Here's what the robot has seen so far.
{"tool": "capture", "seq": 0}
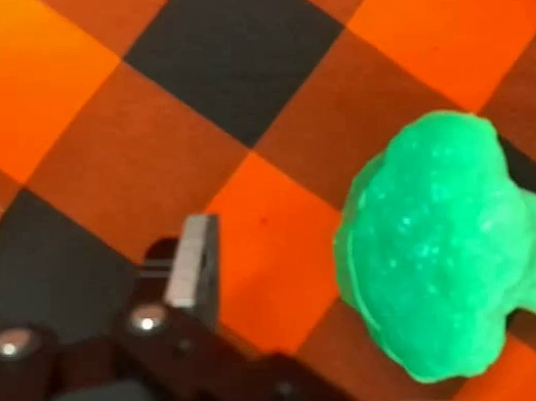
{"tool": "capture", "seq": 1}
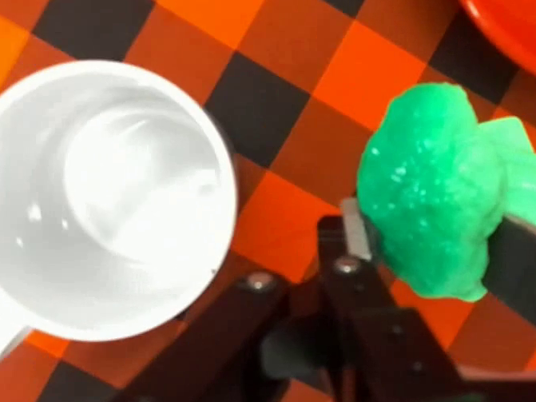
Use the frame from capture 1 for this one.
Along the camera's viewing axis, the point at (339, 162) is 28.5 cm out.
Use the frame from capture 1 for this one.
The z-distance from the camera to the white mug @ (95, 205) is 28.1 cm.
